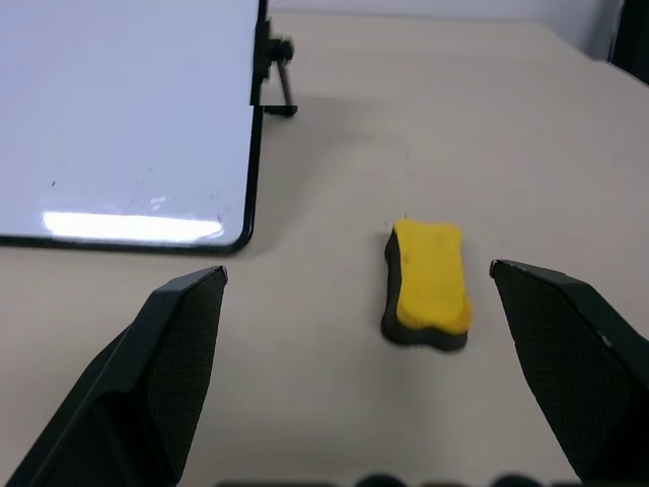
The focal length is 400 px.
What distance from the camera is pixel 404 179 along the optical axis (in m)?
0.264

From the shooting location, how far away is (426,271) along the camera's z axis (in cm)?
18.5

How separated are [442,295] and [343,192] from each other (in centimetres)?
10.0

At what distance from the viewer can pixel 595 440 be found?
6.6 centimetres

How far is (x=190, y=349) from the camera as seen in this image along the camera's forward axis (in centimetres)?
7.7

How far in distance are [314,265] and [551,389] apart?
14.1 cm

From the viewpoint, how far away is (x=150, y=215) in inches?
8.01

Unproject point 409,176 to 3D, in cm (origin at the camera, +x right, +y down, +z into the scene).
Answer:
(6.0, -4.5, 26.6)

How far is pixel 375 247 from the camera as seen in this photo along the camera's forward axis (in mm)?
219

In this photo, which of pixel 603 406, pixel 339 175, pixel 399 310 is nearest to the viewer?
pixel 603 406

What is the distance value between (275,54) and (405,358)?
0.178m

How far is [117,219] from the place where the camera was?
20.1 cm

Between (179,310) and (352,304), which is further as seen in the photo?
(352,304)

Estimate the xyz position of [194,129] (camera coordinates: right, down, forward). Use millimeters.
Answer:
(-65, -59, 206)

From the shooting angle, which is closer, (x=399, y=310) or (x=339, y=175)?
(x=399, y=310)

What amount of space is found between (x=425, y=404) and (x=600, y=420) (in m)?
0.105

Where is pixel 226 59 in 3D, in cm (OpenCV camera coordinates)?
(-4.9, -9.7, 20.9)

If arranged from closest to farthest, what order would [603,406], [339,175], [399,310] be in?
1. [603,406]
2. [399,310]
3. [339,175]

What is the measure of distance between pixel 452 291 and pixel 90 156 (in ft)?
0.629

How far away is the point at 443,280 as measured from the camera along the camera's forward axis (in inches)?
7.16

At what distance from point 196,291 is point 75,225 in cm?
15.6

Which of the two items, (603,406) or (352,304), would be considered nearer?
(603,406)

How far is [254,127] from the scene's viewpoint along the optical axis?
0.207 m
